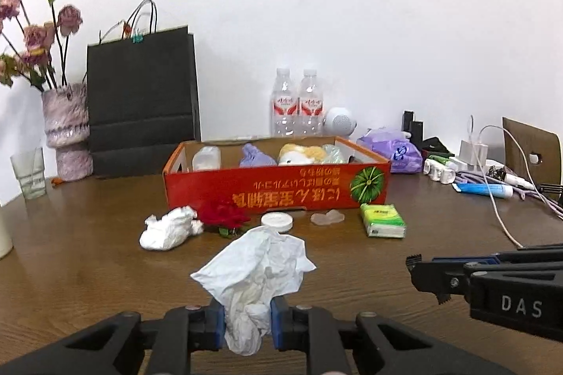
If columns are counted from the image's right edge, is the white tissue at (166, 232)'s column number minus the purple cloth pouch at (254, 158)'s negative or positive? Positive.
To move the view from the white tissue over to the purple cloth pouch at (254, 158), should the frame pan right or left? Right.
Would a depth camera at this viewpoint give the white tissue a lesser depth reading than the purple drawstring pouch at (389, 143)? Yes.
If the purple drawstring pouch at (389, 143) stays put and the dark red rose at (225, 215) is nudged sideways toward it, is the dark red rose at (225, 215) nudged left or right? Right.
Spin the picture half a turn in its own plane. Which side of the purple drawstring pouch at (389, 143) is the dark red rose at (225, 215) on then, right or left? Right.
